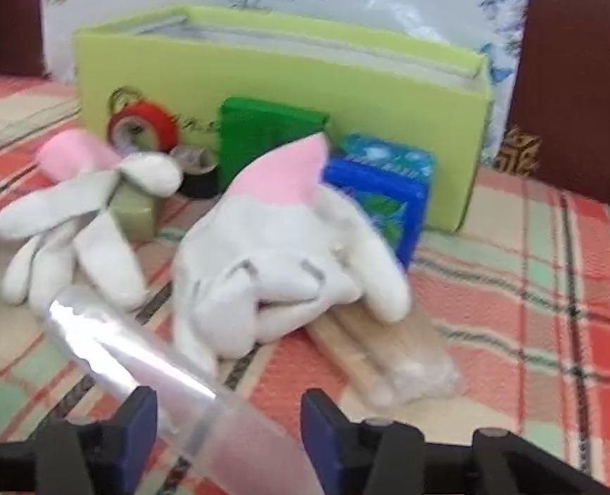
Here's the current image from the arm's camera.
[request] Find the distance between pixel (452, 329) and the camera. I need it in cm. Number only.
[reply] 24.3
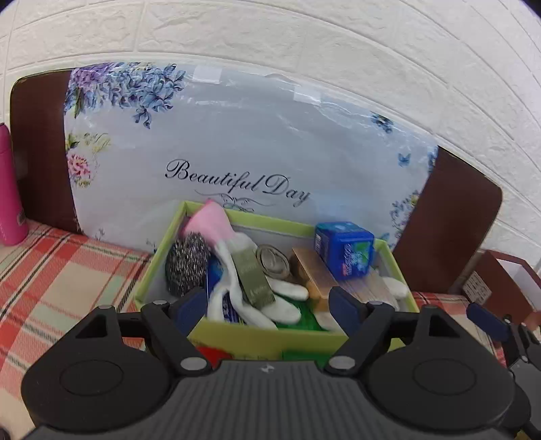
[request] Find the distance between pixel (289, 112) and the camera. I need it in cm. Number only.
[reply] 23.8
